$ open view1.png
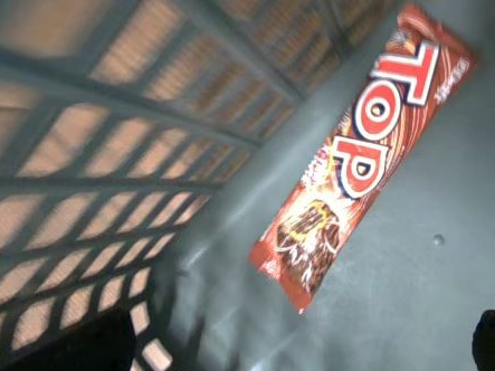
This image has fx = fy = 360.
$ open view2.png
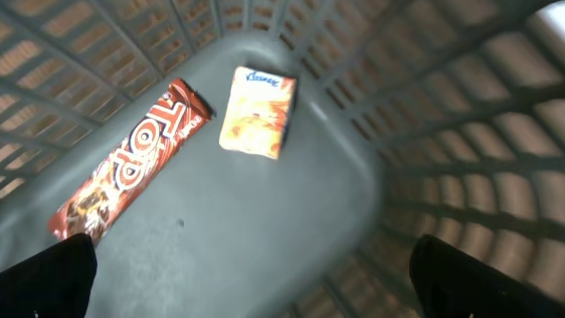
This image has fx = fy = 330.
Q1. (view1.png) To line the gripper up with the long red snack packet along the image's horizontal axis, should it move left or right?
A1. right

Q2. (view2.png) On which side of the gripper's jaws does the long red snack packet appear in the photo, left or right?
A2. left

